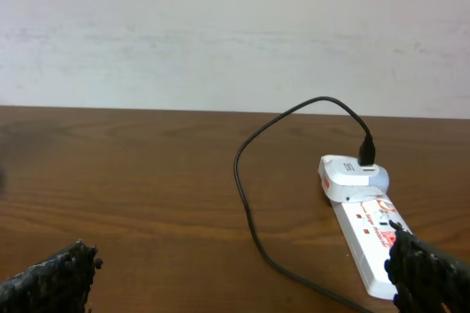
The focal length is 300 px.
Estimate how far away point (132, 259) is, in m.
0.296
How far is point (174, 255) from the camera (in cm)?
30.0
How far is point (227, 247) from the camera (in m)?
0.310
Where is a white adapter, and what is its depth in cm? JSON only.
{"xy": [355, 183], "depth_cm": 33.0}
